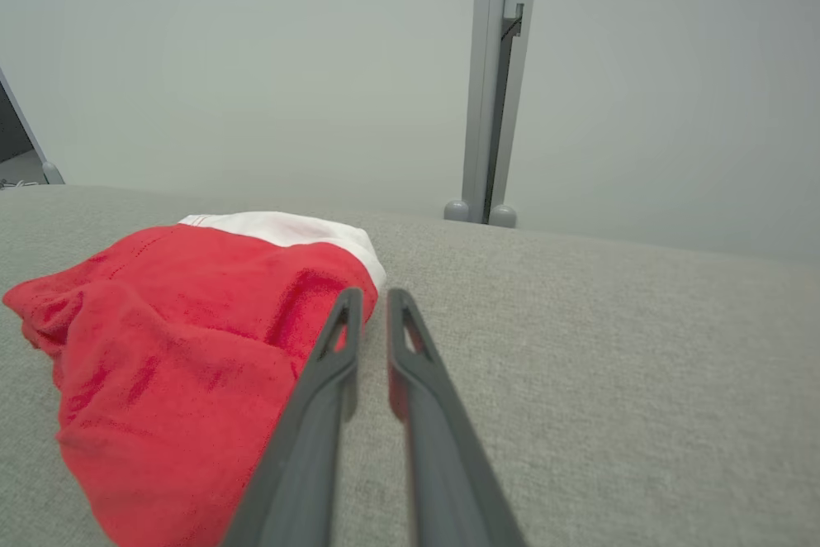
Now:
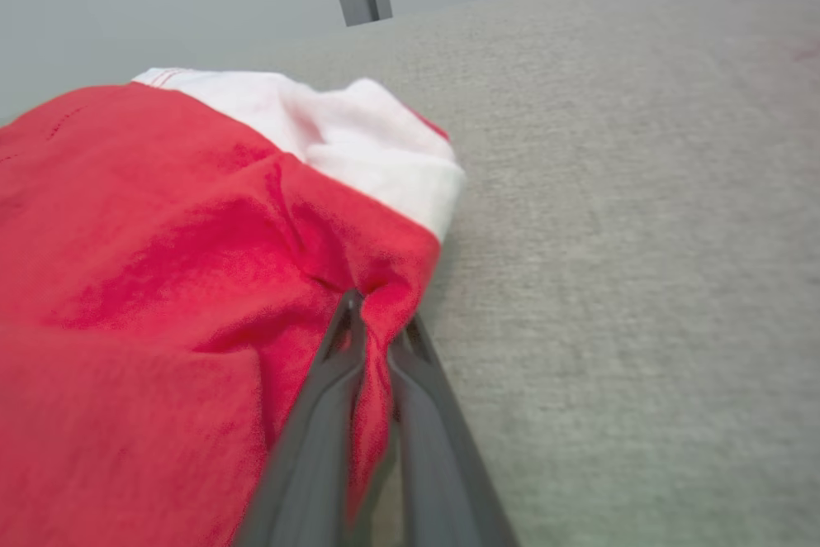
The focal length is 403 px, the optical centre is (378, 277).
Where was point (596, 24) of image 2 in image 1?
[729, 328]
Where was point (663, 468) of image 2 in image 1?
out of view
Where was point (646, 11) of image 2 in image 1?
[771, 328]
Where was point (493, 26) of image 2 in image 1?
[635, 293]
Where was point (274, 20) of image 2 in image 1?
[405, 170]
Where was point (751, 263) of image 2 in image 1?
out of view
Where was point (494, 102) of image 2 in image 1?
[647, 388]
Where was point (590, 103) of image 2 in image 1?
[731, 421]
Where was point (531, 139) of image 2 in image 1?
[684, 444]
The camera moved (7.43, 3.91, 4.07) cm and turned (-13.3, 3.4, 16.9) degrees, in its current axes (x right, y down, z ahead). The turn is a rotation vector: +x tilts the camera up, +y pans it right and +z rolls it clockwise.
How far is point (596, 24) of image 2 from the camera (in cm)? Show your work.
In image 1: (729, 328)
Lens distortion: too large to triangulate
Depth by eye ≈ 18.5 cm
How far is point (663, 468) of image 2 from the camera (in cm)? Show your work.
In image 1: out of view, so can't triangulate
Depth by eye ≈ 7.3 cm
